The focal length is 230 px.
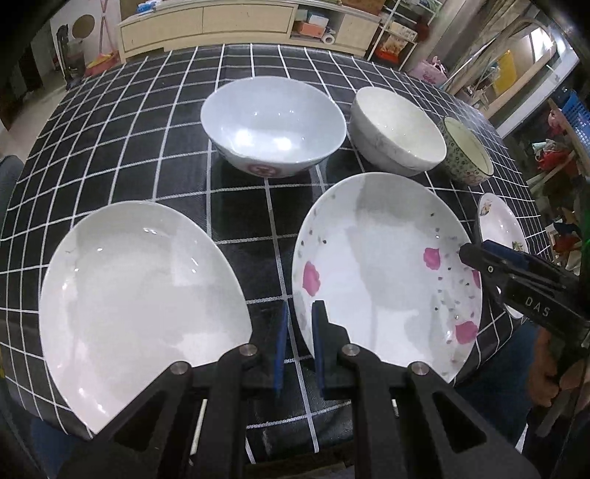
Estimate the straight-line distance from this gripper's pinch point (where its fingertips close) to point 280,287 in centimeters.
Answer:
3.3

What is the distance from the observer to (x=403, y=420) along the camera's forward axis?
0.182 feet

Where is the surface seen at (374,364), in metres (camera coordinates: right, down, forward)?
(0.027, 0.041, 0.070)

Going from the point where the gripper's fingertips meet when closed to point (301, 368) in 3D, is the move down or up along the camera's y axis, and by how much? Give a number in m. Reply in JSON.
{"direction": "down", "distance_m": 0.048}

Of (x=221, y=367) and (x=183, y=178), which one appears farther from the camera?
(x=183, y=178)

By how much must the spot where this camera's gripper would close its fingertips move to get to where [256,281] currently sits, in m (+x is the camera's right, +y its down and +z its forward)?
(-0.029, -0.011, 0.027)

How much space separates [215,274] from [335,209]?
0.093 m

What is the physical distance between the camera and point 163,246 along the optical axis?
0.135 m

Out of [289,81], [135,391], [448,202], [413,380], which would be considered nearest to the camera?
[413,380]

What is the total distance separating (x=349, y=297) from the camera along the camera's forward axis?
0.157 metres

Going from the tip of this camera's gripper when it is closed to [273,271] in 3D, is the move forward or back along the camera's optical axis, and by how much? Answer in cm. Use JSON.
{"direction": "forward", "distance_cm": 3.2}

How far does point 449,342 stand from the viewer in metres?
0.149

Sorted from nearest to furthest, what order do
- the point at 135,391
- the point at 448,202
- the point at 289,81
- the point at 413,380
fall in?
the point at 413,380, the point at 135,391, the point at 289,81, the point at 448,202

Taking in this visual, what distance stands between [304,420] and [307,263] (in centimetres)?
11.5

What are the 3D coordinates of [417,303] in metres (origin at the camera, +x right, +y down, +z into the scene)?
(0.102, 0.047, 0.170)

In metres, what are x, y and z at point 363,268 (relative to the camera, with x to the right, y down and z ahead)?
(0.050, 0.016, 0.168)

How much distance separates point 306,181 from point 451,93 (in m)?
2.126

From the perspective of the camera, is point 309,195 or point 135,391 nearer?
point 135,391

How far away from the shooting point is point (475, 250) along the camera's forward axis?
0.145 m

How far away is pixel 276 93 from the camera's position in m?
0.168

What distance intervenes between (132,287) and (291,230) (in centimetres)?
12.8

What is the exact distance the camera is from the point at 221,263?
128mm

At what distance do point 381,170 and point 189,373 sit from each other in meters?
0.215

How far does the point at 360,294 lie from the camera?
0.162 metres

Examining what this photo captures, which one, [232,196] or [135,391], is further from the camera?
[232,196]

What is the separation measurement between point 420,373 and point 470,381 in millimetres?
190

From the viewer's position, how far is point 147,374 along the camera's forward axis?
0.110 metres
